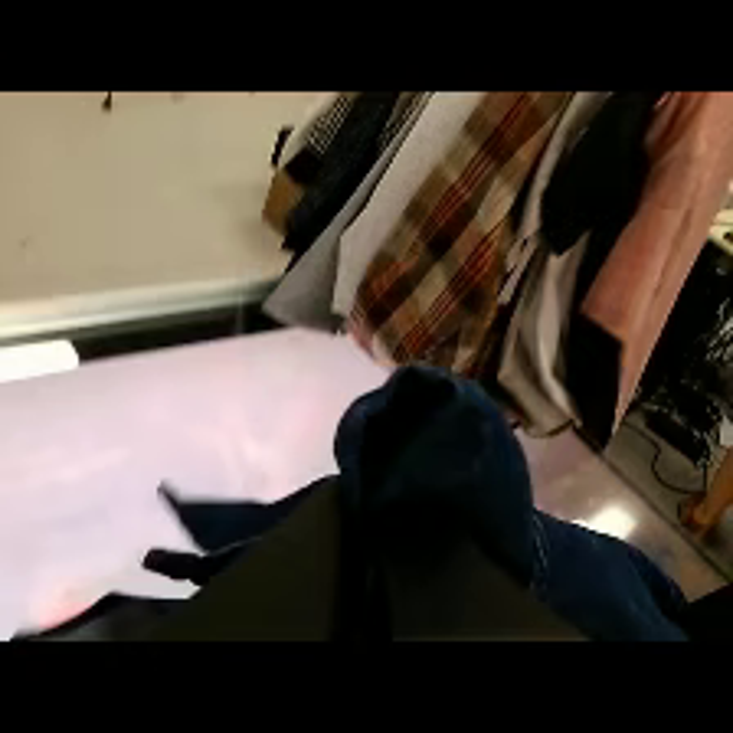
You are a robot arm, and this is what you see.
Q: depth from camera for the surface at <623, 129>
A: 84.6 cm
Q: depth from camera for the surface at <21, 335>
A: 97.3 cm
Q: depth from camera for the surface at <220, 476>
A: 92.7 cm
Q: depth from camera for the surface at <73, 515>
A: 82.1 cm
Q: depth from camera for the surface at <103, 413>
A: 93.6 cm
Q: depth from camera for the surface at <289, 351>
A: 114.8 cm
